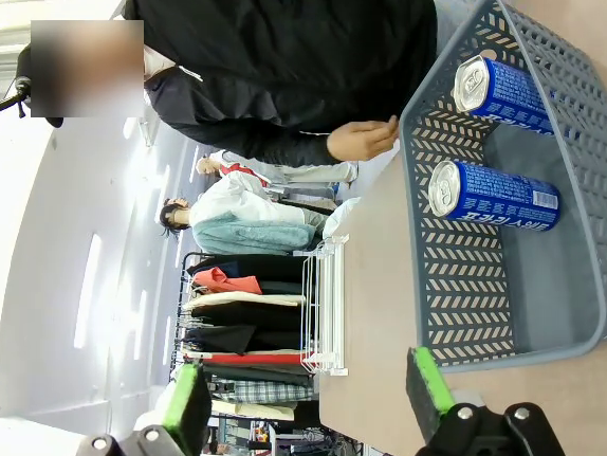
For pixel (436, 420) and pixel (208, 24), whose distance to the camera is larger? pixel (208, 24)
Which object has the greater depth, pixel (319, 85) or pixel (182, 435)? pixel (319, 85)
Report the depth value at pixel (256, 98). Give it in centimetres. 71.6cm
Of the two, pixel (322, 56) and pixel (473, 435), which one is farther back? pixel (322, 56)
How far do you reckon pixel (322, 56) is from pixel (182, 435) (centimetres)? 69.6cm
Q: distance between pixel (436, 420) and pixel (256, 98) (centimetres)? 69.8cm
